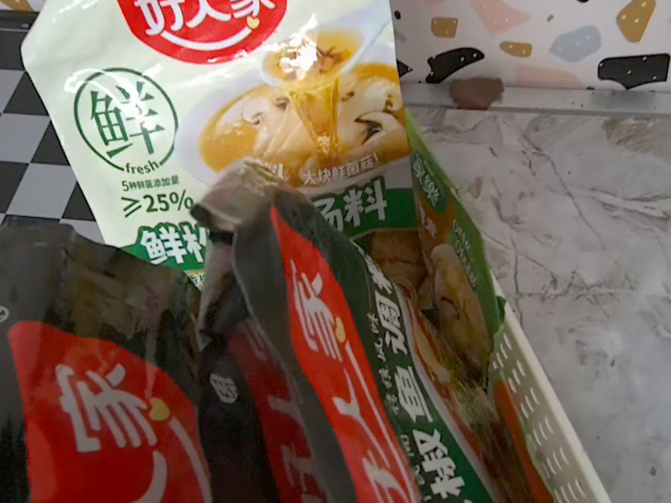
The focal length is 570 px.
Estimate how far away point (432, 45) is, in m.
0.466
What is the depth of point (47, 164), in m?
0.404
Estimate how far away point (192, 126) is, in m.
0.294
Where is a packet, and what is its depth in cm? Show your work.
Location: (207, 50)
Opposite edges: (51, 117), (394, 45)
Apparent size = sqrt((394 - 51)**2 + (117 - 45)**2) = 350 px
Physical size ~ 17.5 cm
Depth = focal length * physical size / apparent size = 570 * 17.5 / 350 = 28.5 cm
